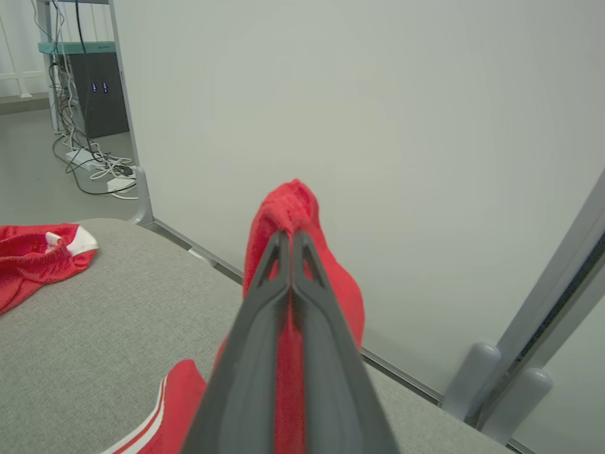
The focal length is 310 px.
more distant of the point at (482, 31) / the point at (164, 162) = point at (164, 162)
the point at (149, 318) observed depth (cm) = 30.4
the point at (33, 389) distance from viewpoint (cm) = 22.6
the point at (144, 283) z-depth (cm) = 34.9
